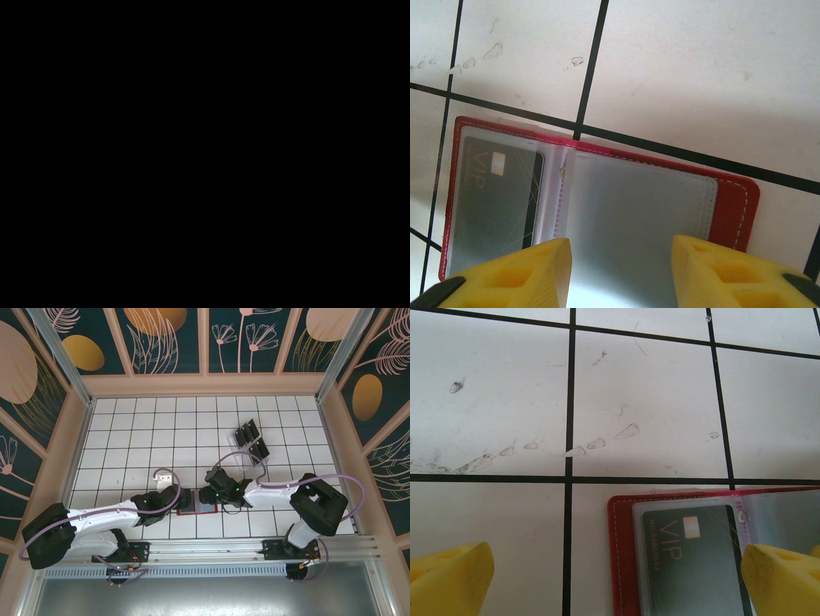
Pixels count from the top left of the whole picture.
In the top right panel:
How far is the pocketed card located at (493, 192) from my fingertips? 7.5 centimeters away.
